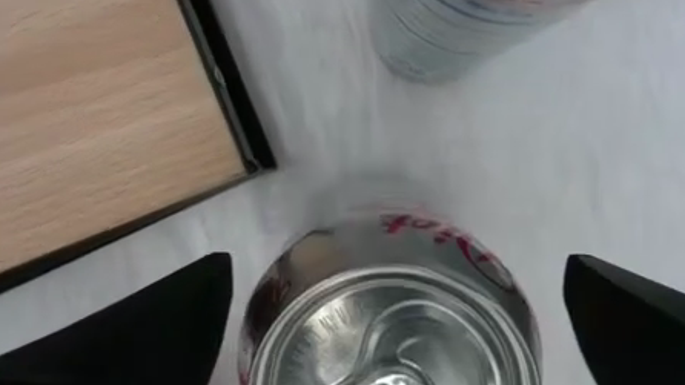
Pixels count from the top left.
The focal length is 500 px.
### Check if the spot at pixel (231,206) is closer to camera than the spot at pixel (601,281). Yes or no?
no

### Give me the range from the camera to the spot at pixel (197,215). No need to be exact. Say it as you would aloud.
twenty-two centimetres

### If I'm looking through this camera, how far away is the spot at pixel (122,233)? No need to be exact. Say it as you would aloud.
eighteen centimetres

